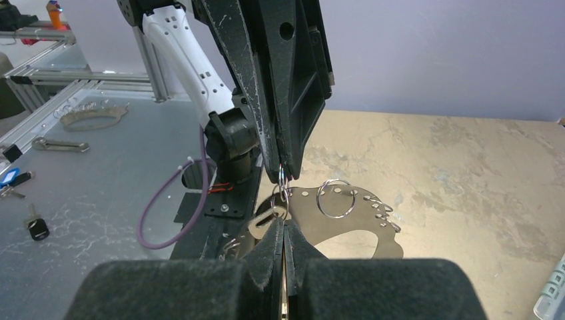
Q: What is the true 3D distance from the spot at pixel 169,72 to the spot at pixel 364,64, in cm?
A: 48.8 cm
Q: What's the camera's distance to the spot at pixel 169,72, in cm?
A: 73.8 cm
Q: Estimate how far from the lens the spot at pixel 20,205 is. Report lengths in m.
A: 0.509 m
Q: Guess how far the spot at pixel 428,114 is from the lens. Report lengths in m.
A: 0.755 m
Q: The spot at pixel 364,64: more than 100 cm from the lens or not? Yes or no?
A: no
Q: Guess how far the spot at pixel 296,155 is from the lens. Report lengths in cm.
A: 16.2 cm
